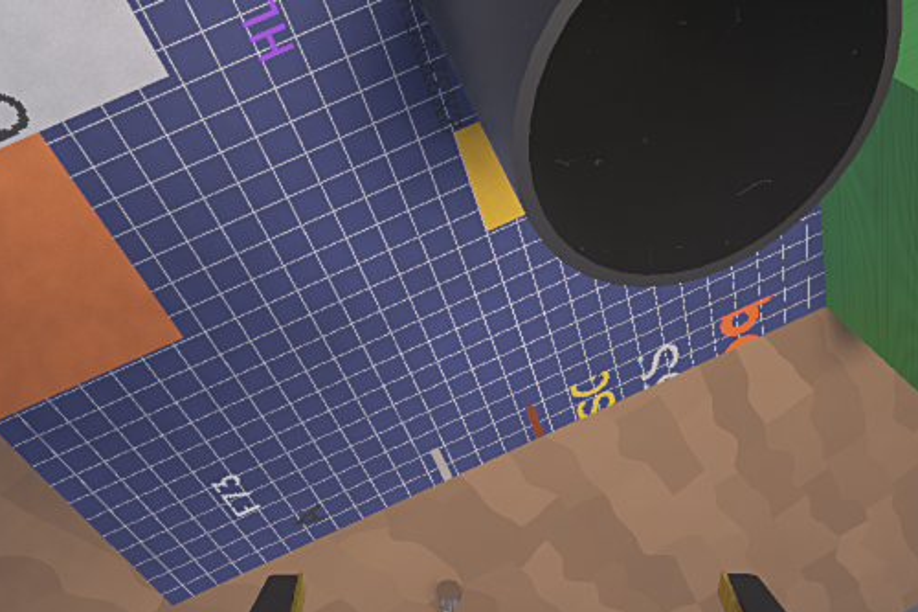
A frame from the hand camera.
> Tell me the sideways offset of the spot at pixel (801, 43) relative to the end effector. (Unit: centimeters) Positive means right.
+6.5
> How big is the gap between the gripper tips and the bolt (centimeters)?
29.3
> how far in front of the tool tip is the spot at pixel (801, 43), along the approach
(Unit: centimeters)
9.3
